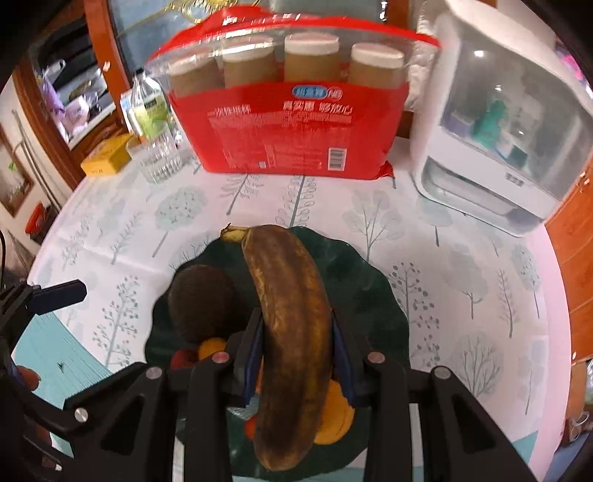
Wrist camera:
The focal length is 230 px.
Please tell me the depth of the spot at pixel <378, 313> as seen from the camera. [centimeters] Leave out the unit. 18.9
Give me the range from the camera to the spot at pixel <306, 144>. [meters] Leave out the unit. 0.251
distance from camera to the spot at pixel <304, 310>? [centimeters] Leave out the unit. 10.0
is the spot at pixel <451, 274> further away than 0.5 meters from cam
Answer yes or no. No
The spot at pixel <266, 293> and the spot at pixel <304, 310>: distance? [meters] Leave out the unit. 0.022
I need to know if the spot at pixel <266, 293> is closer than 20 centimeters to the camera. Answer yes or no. Yes
